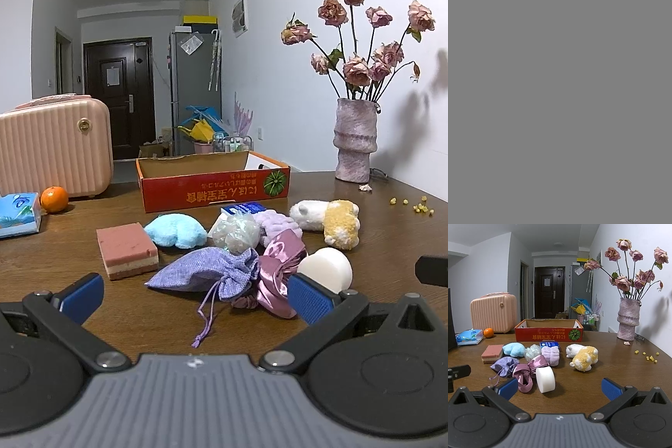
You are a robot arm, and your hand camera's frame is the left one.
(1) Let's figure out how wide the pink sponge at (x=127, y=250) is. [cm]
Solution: 7.1 cm
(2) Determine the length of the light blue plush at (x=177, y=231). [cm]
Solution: 9.5 cm
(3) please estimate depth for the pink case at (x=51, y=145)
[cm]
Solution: 60.3 cm
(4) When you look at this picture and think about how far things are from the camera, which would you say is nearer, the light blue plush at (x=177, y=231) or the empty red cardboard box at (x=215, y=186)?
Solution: the light blue plush
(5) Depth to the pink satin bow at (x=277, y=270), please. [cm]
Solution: 28.1 cm
